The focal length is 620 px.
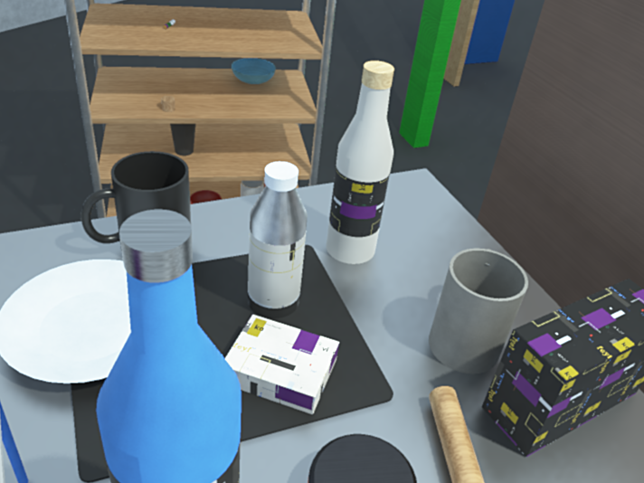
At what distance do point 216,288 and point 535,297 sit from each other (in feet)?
1.193

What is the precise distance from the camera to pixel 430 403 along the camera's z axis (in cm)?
57.0

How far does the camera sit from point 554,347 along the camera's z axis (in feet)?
1.656

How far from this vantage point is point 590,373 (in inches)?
19.69

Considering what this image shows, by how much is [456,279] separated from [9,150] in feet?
7.101

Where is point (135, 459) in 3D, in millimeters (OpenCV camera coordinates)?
(-93, 108, 312)

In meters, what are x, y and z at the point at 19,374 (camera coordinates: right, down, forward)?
(-0.273, 0.120, 0.566)

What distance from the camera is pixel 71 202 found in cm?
208.0

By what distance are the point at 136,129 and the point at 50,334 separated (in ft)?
4.236

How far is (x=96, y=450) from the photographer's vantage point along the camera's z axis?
51.1 centimetres

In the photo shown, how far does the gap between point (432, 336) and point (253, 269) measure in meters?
0.193

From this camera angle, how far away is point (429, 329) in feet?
2.157

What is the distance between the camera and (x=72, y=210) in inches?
80.56

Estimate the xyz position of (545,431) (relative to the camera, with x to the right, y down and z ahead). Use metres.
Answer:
(0.192, 0.163, 0.531)

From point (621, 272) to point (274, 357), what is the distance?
48.5 centimetres

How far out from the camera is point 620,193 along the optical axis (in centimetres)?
77.0

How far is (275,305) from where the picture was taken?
633 mm

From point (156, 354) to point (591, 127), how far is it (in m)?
0.685
